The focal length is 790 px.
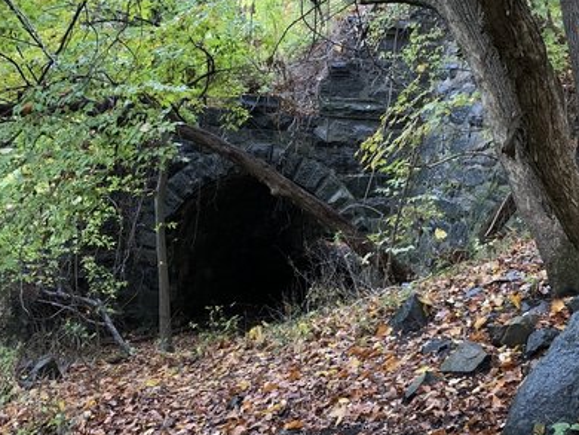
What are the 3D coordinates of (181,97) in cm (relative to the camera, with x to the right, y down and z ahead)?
(-101, -113, 744)

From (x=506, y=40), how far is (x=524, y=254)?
15.3ft

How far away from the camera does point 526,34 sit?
326cm

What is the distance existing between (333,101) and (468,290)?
6407 millimetres

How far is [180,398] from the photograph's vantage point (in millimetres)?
8418

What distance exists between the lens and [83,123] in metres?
6.76

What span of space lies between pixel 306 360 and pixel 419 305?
1353 mm

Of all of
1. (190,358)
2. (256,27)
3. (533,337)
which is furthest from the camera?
(190,358)

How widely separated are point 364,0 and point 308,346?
11.9 feet

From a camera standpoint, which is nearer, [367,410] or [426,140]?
[367,410]

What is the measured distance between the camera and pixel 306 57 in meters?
12.9

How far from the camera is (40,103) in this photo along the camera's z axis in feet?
19.3

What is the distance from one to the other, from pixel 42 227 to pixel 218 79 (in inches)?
114

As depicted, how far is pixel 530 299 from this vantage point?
6.40m

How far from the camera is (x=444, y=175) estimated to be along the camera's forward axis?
10647 mm

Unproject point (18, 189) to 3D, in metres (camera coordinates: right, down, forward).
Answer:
(-3.00, -0.32, 8.92)

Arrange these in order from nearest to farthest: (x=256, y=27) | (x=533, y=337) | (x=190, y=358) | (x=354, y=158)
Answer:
(x=533, y=337)
(x=256, y=27)
(x=190, y=358)
(x=354, y=158)

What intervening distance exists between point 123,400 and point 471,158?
520cm

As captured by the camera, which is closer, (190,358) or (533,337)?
(533,337)

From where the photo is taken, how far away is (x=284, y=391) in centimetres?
737

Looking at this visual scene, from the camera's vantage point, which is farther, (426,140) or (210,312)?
(210,312)

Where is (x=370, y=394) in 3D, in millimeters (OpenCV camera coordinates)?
(654, 1414, 6385)

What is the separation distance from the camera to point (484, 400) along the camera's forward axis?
5405mm
